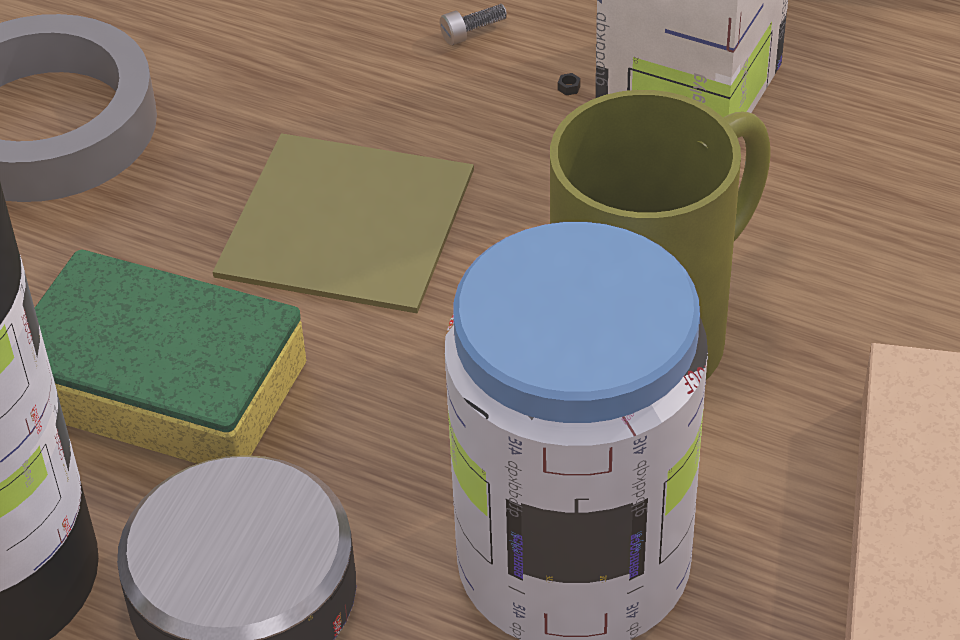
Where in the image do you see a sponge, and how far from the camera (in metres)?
(167, 357), 0.814 metres

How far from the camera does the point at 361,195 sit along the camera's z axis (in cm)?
91.6

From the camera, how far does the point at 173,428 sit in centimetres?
80.4

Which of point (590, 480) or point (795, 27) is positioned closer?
point (590, 480)

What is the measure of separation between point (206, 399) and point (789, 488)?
228mm

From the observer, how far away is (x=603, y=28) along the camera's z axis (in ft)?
2.998

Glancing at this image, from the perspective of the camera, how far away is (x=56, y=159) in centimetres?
90.9

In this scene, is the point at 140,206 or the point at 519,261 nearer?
the point at 519,261

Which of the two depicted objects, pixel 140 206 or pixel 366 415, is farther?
pixel 140 206

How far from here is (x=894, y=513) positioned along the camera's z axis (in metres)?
0.750

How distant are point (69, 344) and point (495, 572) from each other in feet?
0.679

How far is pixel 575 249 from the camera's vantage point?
69.4 cm

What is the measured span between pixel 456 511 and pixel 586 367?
0.350 ft

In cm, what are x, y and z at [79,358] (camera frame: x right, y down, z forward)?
(-15.8, 1.5, 81.5)

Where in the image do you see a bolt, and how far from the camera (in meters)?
[467,23], 0.986 meters

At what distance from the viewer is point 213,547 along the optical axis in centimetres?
74.6

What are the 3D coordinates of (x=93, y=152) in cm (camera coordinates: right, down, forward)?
(-17.1, -7.4, 91.6)

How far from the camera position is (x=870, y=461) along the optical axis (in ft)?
2.515

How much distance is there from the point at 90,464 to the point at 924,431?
0.325 meters
